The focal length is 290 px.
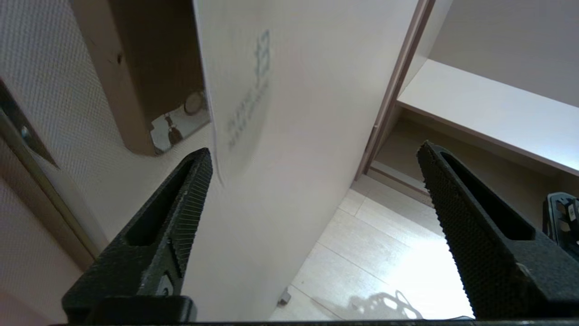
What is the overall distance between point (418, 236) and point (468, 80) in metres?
0.671

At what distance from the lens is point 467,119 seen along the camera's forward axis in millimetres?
1018

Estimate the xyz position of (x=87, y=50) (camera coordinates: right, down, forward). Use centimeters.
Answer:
(-9.1, -5.2, 13.0)

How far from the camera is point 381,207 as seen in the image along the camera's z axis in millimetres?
1174

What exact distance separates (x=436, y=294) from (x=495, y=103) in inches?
28.92

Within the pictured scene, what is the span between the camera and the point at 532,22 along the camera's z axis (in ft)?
3.492

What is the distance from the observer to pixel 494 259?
78 mm

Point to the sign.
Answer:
(239, 90)

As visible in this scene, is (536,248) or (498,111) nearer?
(536,248)

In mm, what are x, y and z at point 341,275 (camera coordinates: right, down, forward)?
(171, 359, 982)

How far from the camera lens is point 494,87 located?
1186 mm

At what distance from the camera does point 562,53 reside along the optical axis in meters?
1.069

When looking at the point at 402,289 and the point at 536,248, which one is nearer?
the point at 536,248

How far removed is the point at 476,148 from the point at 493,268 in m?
1.516

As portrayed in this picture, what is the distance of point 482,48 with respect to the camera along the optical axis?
3.882 ft

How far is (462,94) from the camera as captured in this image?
1.118 m

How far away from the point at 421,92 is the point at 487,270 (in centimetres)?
114.8

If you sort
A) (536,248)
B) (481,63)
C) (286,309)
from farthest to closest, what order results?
1. (481,63)
2. (286,309)
3. (536,248)
